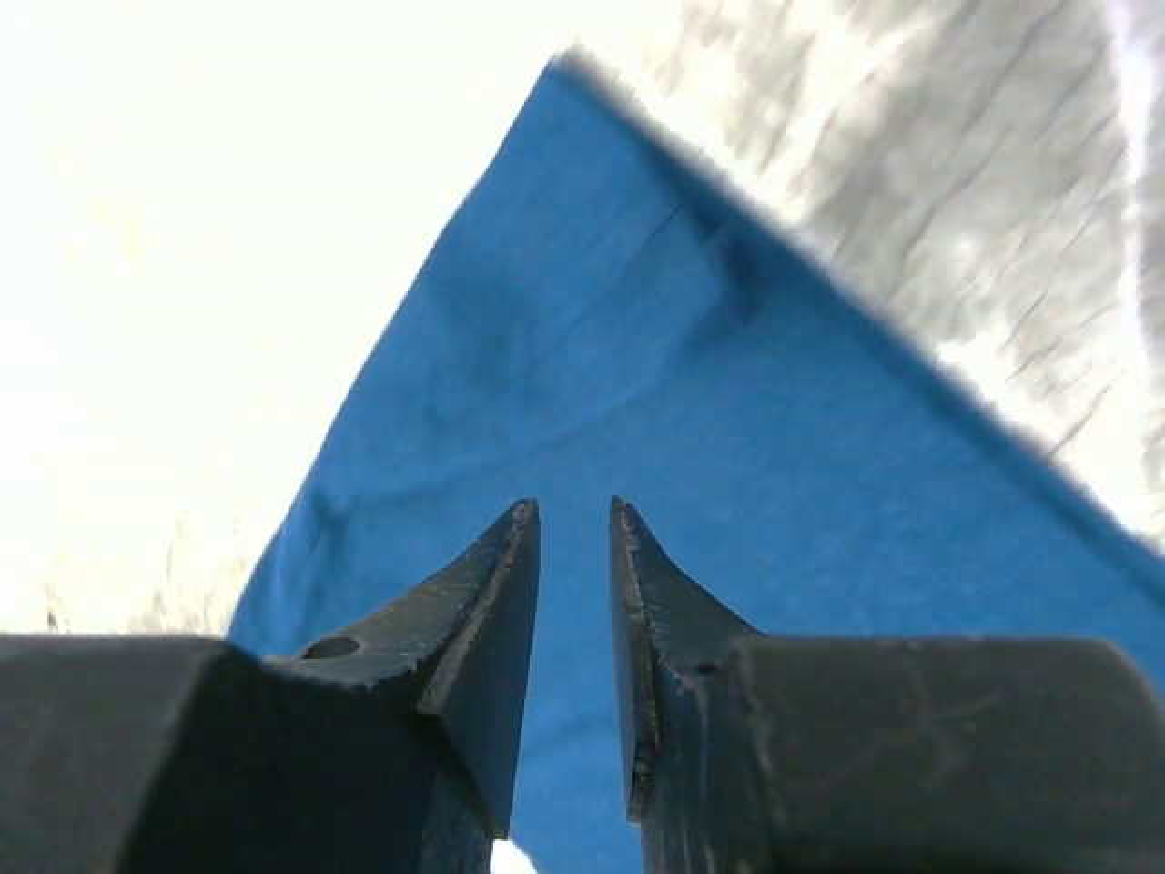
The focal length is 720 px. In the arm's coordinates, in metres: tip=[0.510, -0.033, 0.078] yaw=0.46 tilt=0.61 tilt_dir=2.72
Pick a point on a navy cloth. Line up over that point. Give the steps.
Navy cloth: pixel (601, 335)
Spot straight below the gripper: (670, 416)
Offset right in the picture ≈ -0.021 m
Offset up in the picture ≈ 0.021 m
Picture right, in the arm's axes = (cos(yaw), sin(yaw)) = (cos(0.46), sin(0.46)) = (0.896, 0.444)
Picture up, in the arm's axes = (-sin(yaw), cos(yaw)) = (-0.444, 0.896)
Move = offset right · picture right + offset up · picture up = -0.021 · (0.896, 0.444) + 0.021 · (-0.444, 0.896) = (-0.028, 0.009) m
New position = tip + move = (0.510, -0.033) + (-0.028, 0.009) = (0.482, -0.024) m
Distance to move = √((-0.028)² + 0.009²) = 0.029 m
Lined up already (within 0.02 m)? 0.029 ≥ 0.02, so no
